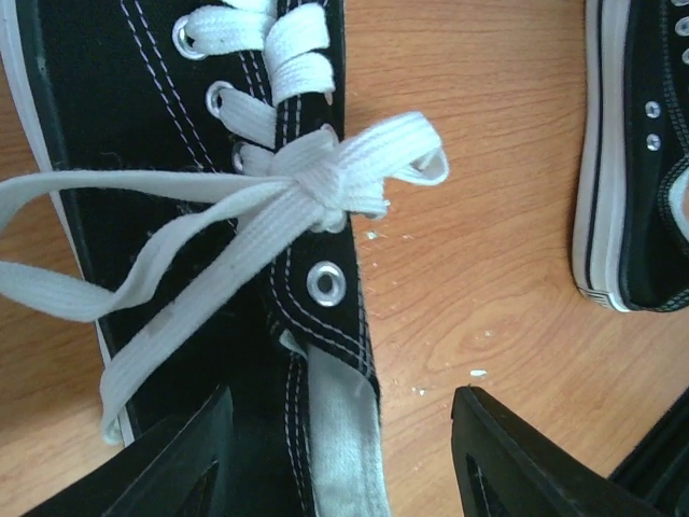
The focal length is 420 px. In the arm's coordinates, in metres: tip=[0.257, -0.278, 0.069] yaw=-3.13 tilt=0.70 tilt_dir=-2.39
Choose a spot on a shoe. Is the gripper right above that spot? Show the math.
Shoe: at (221, 282)
Going straight down, the gripper lands at: (324, 401)
Gap right in the picture ~ -0.027 m
Gap up in the picture ~ 0.030 m
Picture right, in the arm's axes = (cos(yaw), sin(yaw)) = (cos(-3.13), sin(-3.13)) = (-1.000, -0.012)
Picture up, in the arm's axes = (-sin(yaw), cos(yaw)) = (0.012, -1.000)
Move = gap right * picture right + gap up * picture up = -0.027 * (-1.000, -0.012) + 0.030 * (0.012, -1.000) = (0.027, -0.030) m
New position = tip + move = (0.257, -0.278) + (0.027, -0.030) = (0.284, -0.308) m
Distance to move = sqrt(0.027**2 + (-0.030)**2) = 0.040 m
Lined up (within 0.02 m)? 0.040 >= 0.02, so no
